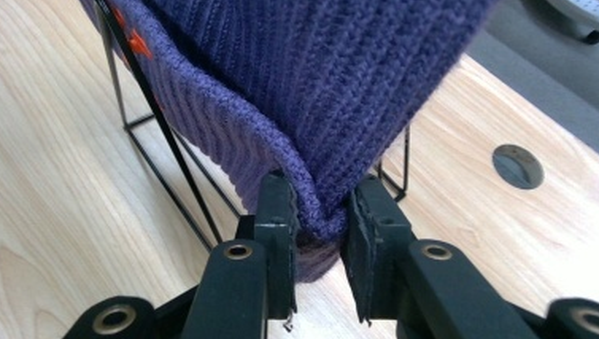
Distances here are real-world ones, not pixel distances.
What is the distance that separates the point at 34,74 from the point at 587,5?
5.803 feet

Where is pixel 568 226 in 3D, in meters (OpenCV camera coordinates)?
(0.233, 0.050, 0.304)

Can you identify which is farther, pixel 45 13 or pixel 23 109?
pixel 45 13

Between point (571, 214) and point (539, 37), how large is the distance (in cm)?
140.4

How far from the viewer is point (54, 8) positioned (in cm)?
35.3

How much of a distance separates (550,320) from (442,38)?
0.049 meters

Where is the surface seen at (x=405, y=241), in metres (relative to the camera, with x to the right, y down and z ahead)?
(0.023, 0.015, 0.075)

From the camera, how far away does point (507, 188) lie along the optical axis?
316 millimetres

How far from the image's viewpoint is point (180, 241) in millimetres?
253

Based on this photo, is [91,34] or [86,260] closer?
[86,260]

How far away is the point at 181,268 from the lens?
0.244m

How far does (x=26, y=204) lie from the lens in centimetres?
25.0

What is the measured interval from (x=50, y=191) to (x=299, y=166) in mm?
257

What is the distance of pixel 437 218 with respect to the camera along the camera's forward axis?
11.47 inches

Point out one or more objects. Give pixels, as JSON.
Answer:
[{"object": "wire stand", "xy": [169, 136]}, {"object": "beanie", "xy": [310, 56]}]

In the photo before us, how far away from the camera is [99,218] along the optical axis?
0.253m

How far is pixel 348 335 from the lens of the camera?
0.779 feet
